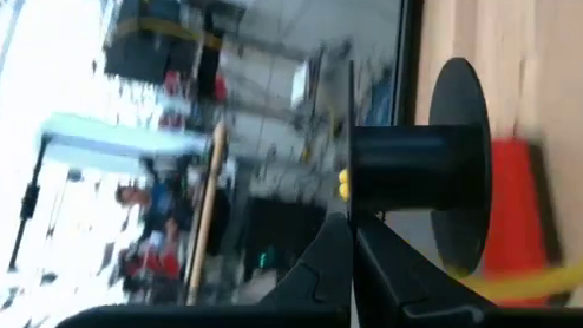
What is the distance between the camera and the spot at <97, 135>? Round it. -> That's 306 cm.
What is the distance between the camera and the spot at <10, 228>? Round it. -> That's 321 cm.
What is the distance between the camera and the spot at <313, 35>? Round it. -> That's 349 cm.
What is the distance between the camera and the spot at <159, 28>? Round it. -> That's 243 cm.
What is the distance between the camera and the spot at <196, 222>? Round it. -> That's 233 cm.
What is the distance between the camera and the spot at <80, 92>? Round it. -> That's 343 cm.
